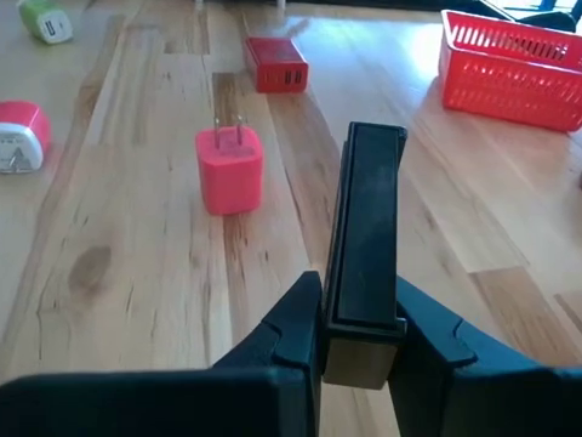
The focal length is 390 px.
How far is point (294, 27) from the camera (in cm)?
46.8
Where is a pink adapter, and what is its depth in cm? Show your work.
Location: (228, 146)
Edges: (226, 128), (237, 212)
Size in the image = √((237 - 226)² + (212 - 128)²) = 85 px
True size ≈ 4.9 cm
Depth = focal length · true size / size in the image = 390 · 4.9 / 85 = 22.5 cm
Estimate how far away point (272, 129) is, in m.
0.304
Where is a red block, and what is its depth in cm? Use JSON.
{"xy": [277, 62], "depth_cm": 33.1}
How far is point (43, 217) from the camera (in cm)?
21.3
